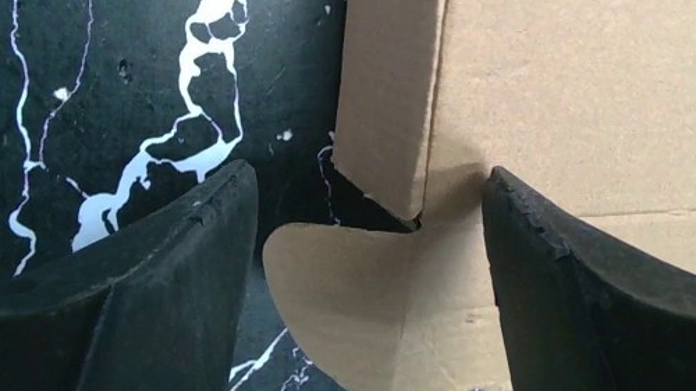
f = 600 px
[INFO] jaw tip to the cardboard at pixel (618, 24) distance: 7.6 cm
